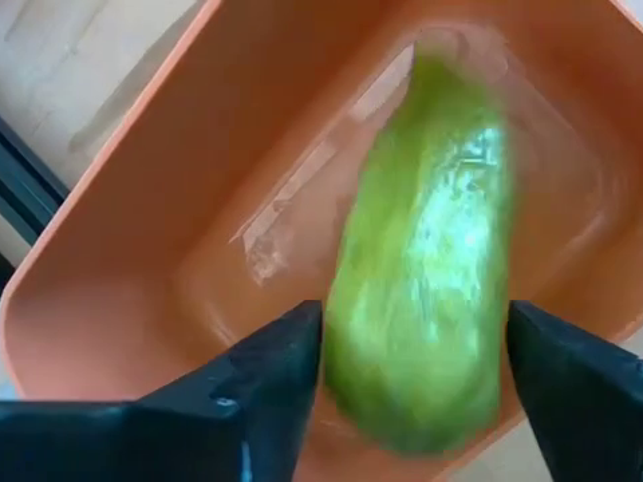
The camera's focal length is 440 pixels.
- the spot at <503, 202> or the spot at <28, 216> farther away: spot at <28, 216>
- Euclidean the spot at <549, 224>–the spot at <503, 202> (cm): 9.5
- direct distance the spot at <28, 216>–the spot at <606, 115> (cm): 26.5
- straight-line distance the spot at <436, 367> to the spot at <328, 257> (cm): 11.8
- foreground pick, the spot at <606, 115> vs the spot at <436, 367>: spot at <436, 367>
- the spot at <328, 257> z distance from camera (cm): 20.0
